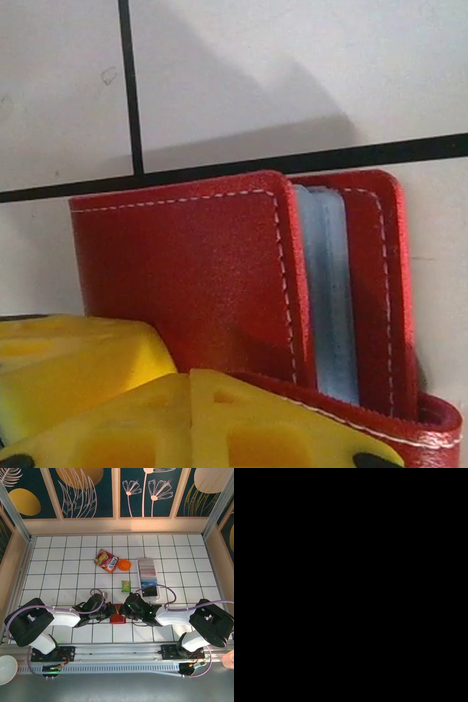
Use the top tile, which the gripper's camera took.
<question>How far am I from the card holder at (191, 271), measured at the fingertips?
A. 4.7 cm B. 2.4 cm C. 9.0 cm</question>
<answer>B</answer>
